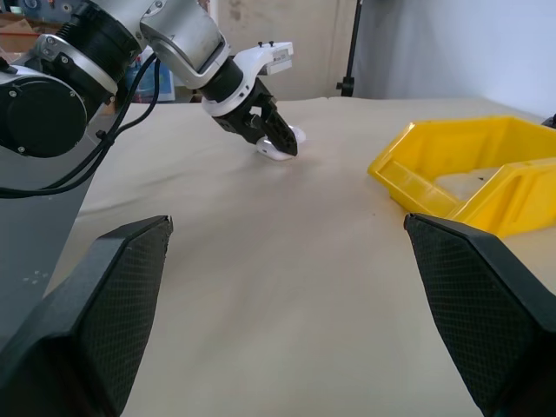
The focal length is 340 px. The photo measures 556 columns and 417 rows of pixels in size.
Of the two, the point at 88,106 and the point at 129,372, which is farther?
the point at 88,106

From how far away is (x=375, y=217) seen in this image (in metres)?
0.338

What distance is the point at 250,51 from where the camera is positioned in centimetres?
36.7

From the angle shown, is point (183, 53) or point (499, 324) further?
point (183, 53)

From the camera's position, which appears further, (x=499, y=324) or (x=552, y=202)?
(x=552, y=202)

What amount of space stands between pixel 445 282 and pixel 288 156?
1.214 ft

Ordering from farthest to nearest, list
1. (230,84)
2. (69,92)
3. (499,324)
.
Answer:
(230,84), (69,92), (499,324)

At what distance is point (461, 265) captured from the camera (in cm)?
7.5

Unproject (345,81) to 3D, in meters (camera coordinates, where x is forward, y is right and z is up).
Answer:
(1.077, 0.226, 0.404)

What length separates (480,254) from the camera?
70 millimetres

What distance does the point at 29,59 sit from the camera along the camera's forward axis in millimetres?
261

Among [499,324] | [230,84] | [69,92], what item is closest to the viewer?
[499,324]

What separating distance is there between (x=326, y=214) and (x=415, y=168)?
0.107 metres

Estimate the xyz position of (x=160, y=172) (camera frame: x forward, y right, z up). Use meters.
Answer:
(0.408, -0.135, 0.044)

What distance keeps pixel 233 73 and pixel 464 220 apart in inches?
9.89

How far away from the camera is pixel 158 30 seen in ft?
0.938

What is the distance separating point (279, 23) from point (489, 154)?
0.818 m

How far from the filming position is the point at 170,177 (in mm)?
397

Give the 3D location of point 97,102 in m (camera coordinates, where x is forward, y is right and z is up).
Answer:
(0.286, -0.149, 0.090)

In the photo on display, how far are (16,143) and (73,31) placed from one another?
101 mm

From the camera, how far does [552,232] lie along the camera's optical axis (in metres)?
0.318

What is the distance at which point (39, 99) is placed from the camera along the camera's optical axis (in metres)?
0.239

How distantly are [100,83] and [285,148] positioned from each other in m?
0.216
